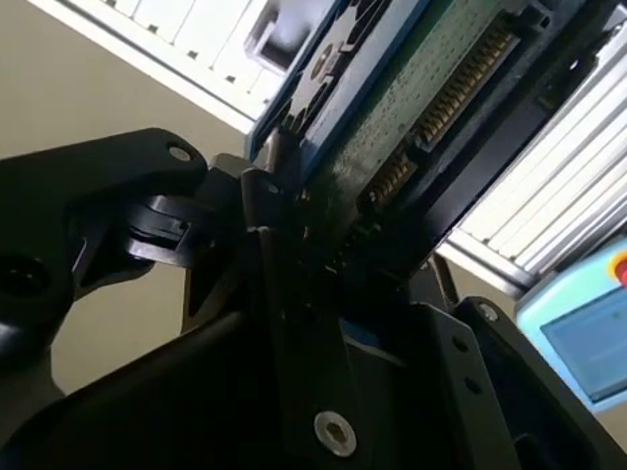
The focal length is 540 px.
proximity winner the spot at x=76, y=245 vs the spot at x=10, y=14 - the spot at x=76, y=245
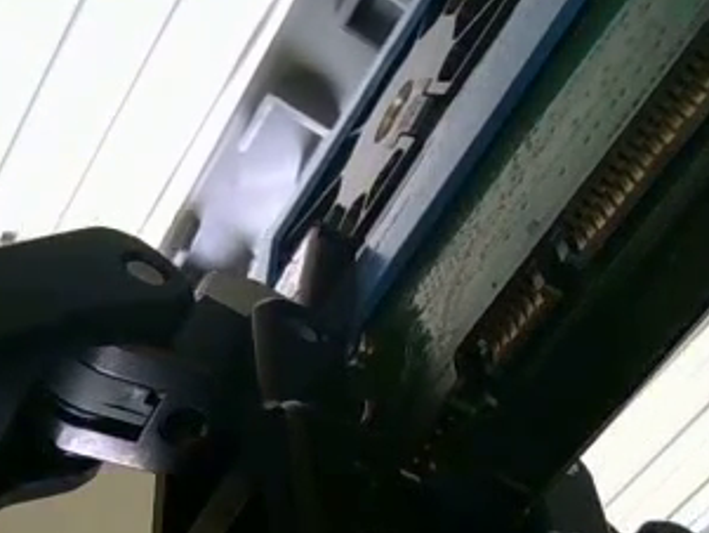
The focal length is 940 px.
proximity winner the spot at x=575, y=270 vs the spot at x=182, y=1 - the spot at x=575, y=270
